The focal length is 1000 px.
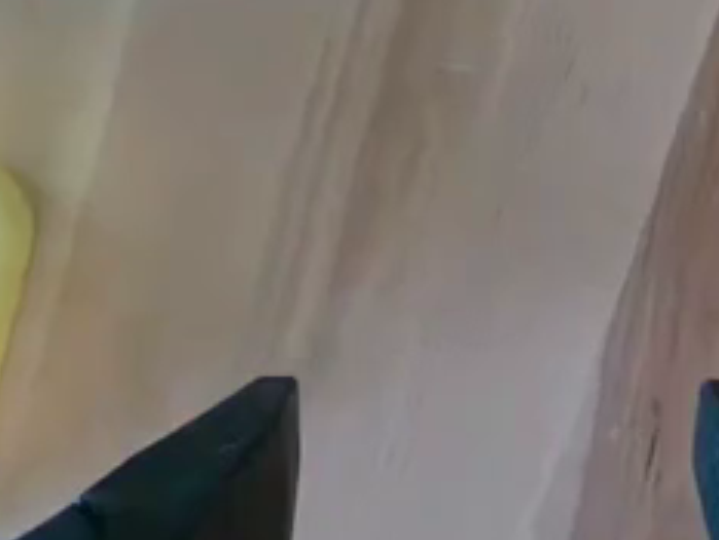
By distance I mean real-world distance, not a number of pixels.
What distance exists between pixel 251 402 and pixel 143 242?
15.8 centimetres

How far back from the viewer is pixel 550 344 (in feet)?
0.789

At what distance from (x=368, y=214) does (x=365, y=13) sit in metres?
0.047

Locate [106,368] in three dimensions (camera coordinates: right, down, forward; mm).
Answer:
(-63, 25, 255)

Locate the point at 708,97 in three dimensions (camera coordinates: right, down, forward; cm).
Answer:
(8.1, -4.0, 22.8)

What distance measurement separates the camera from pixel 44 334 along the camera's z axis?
0.257 m

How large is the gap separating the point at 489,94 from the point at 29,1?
0.375 feet

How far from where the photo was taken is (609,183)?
0.233 metres

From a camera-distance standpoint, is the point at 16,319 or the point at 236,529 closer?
the point at 236,529

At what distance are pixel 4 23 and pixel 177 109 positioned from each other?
4.8cm

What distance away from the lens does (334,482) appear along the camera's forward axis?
25.2 cm

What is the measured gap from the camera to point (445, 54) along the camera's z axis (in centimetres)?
23.2

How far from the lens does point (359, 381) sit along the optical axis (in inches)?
9.71

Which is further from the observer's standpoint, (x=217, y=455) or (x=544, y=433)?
(x=544, y=433)

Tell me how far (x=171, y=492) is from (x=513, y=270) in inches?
6.68

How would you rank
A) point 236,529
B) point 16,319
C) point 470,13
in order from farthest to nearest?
point 16,319 → point 470,13 → point 236,529

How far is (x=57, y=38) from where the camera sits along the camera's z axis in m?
0.248

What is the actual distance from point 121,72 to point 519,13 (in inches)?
3.83

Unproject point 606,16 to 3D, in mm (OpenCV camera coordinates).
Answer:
(57, -59, 227)

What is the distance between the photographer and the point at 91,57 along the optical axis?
0.248 m

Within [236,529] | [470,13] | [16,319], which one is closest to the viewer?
[236,529]

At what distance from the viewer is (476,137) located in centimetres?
23.5
